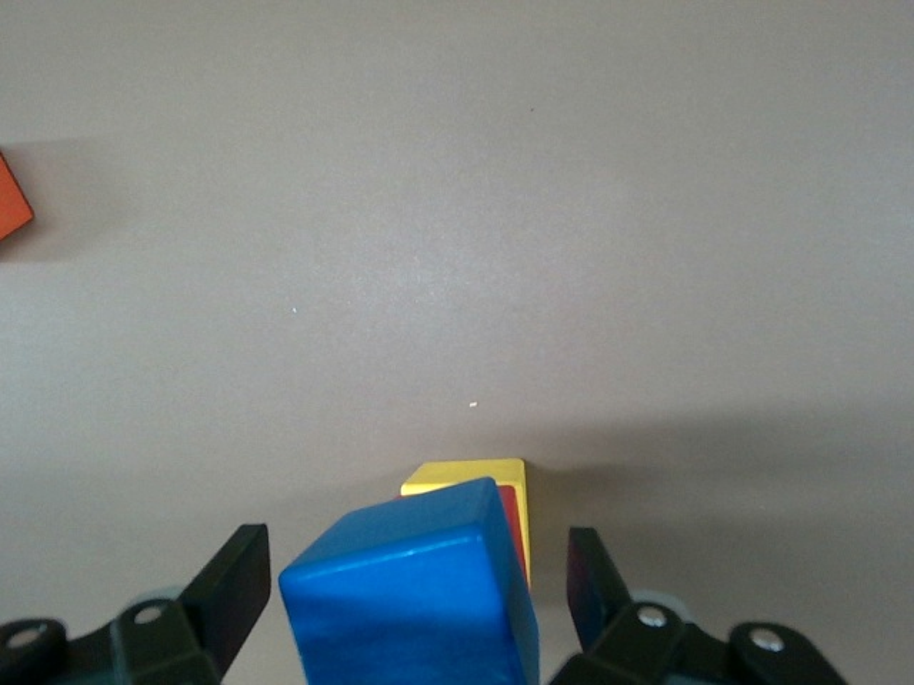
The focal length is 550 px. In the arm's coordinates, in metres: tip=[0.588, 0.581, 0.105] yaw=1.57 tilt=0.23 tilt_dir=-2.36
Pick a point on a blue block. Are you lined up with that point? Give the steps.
Blue block: at (407, 605)
Going straight down, the gripper lands at: (424, 545)
Gap right in the image ~ 0.006 m, after correcting for the viewing angle (in raw pixels, the point is left of the landing spot)
Gap up in the image ~ 0.000 m
Image right, in the arm's axes = (cos(yaw), sin(yaw)) = (cos(1.57), sin(1.57)) = (0.001, 1.000)
Image up, in the arm's axes = (-sin(yaw), cos(yaw)) = (-1.000, 0.001)
Move = gap right * image right + gap up * image up = 0.006 * (0.001, 1.000) + 0.000 * (-1.000, 0.001) = (0.000, 0.006) m
Goal = tip + move = (0.588, 0.581) + (0.000, 0.006) = (0.588, 0.587) m
Length of the move = sqrt(0.000**2 + 0.006**2) = 0.006 m
Lined up (within 0.02 m)? 0.006 < 0.02, so yes
